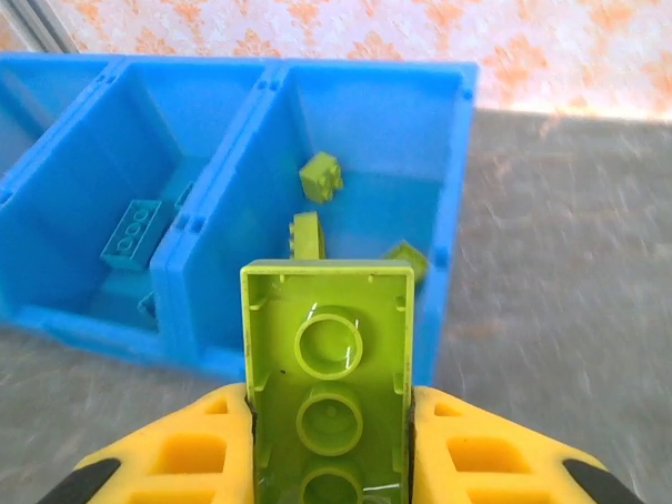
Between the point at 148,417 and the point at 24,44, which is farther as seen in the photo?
the point at 24,44

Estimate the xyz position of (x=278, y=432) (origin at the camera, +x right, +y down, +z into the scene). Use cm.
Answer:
(-1.1, 3.3, 7.9)

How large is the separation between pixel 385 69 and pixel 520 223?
0.549 ft

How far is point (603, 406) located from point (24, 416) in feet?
1.338

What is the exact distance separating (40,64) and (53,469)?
35.9 centimetres

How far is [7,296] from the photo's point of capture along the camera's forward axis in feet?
0.992

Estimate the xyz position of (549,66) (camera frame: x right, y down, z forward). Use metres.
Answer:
(0.209, -0.182, 0.418)

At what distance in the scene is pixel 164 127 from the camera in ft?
1.413

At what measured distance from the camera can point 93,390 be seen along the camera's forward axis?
12.98 inches

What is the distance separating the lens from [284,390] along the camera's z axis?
0.291 ft

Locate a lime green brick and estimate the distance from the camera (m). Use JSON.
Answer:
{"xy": [328, 364], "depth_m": 0.088}

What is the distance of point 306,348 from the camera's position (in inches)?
3.46

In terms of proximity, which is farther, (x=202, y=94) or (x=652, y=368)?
(x=202, y=94)

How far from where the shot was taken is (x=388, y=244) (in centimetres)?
36.2

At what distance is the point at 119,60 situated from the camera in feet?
1.258

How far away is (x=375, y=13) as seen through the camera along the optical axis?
1.402 feet

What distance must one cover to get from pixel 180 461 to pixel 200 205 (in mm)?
213

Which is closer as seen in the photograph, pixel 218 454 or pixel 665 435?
pixel 218 454
